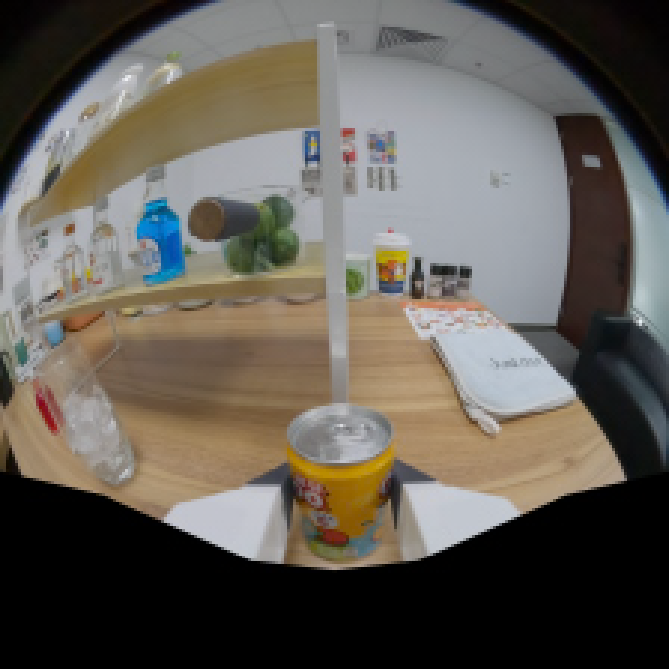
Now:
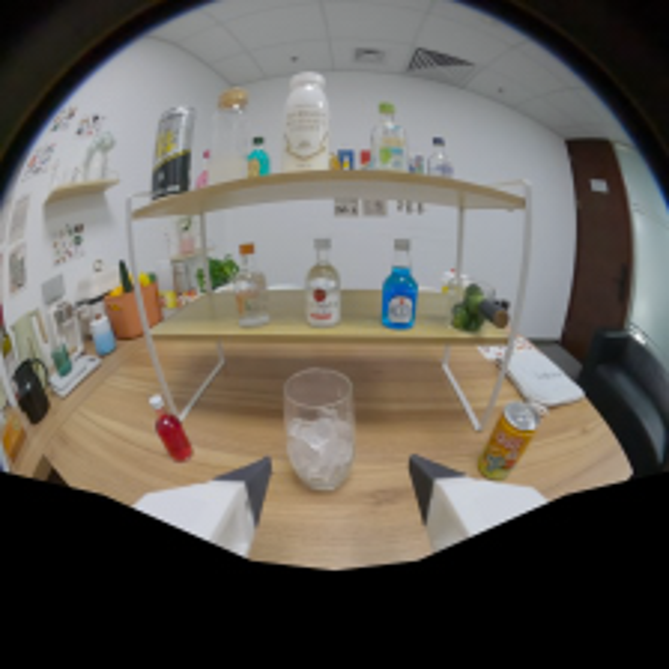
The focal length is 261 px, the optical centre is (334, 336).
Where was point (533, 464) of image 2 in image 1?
hidden
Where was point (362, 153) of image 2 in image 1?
hidden
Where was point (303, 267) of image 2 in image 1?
hidden
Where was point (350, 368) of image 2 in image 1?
[221, 350]
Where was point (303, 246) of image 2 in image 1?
hidden
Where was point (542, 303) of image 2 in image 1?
[534, 285]
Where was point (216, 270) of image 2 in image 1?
hidden
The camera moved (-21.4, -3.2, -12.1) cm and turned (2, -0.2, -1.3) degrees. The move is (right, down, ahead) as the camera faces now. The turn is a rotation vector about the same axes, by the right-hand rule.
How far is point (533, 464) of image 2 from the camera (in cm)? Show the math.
In image 1: hidden, so can't triangulate
Depth ≈ 25.1 cm
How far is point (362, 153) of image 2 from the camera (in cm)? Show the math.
In image 1: hidden, so can't triangulate
Depth ≈ 163.7 cm
